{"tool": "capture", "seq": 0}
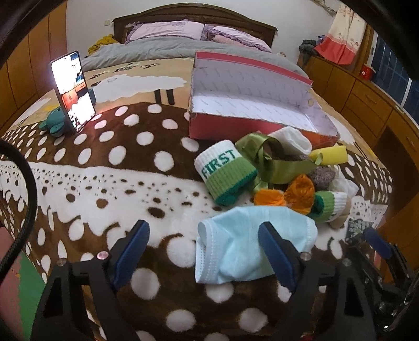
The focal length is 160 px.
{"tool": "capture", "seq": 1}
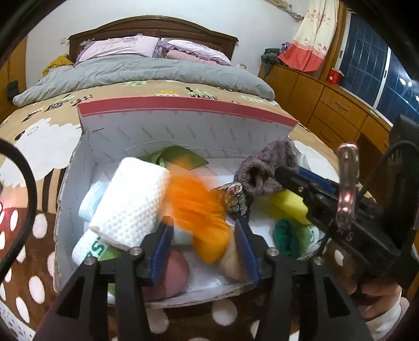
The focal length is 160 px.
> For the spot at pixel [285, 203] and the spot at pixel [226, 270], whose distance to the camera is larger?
The spot at pixel [285, 203] is farther.
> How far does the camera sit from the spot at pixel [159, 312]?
Close to 3.9 inches.
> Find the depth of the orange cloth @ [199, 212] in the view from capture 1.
Maybe 4.6 inches.
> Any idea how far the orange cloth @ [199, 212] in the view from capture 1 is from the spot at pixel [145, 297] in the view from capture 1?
Straight line: 2.9 inches.
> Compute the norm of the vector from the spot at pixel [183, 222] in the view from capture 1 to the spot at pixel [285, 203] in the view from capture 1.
Best guess: 4.5 inches.
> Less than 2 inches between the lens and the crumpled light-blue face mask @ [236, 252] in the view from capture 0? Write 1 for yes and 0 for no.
0
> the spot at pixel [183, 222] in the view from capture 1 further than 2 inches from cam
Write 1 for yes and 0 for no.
1
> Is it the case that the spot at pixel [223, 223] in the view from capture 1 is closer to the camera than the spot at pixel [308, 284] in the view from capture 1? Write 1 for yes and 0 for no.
0
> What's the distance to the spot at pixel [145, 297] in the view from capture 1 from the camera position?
Depth: 3.0 inches.
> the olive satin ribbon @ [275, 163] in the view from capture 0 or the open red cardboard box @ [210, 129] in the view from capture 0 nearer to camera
That would be the olive satin ribbon.
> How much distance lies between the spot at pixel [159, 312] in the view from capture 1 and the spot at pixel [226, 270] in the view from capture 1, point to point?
Straight line: 2.9 inches.
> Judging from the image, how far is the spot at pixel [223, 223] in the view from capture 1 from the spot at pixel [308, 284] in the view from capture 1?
approx 3.0 inches
